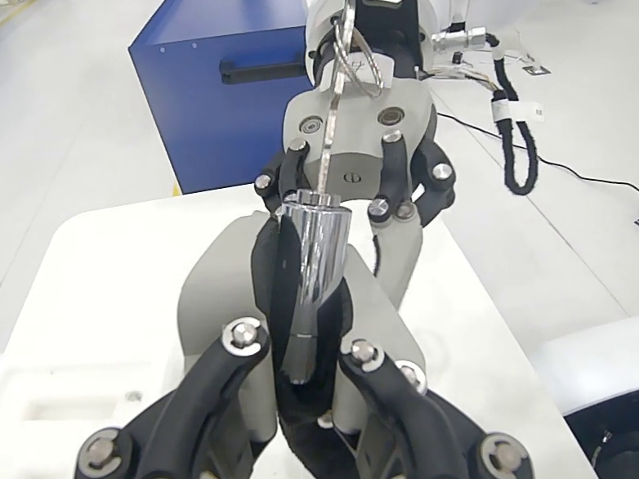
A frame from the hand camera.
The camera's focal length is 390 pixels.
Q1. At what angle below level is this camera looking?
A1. 42°

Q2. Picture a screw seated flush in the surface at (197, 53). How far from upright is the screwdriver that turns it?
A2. 85°

